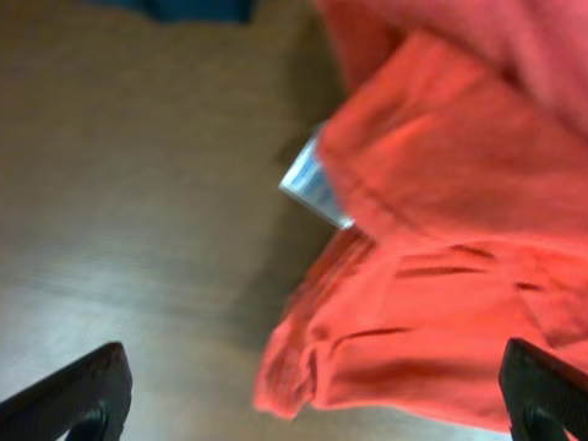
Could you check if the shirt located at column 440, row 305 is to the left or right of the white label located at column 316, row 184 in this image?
Right
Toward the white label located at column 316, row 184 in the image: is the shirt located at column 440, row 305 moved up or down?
Up
